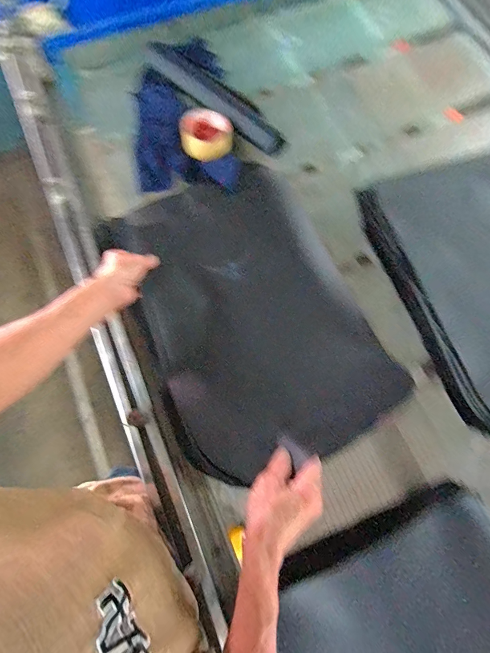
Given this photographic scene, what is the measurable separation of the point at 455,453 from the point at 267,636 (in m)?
0.398

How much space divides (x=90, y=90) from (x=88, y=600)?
86.9cm

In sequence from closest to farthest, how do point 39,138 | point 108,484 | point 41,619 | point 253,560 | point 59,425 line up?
point 41,619 → point 253,560 → point 108,484 → point 39,138 → point 59,425

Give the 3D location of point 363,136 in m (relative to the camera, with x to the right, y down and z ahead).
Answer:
(0.244, -0.392, 0.685)

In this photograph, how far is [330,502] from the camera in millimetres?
482

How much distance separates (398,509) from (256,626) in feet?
0.871

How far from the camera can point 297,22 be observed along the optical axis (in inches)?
28.81

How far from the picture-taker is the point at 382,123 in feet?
2.297

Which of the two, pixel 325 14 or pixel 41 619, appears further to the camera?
pixel 325 14

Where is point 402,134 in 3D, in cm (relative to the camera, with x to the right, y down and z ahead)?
(32.9, -40.1, 69.3)

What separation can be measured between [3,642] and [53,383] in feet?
3.842

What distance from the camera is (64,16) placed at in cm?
62.9

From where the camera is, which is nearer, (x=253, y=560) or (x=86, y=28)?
(x=253, y=560)

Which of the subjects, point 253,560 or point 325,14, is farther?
point 325,14

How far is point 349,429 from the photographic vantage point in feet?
1.619

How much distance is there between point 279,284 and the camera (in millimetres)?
582

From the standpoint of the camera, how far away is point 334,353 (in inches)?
21.22

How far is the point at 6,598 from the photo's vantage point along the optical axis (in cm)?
18.7

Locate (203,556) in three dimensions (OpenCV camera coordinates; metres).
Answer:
(-0.057, 0.316, 0.450)

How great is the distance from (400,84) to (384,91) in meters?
0.048

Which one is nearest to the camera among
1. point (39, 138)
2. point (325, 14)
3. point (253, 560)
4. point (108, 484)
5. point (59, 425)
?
point (253, 560)

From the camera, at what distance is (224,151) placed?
638mm

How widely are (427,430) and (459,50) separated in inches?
32.44
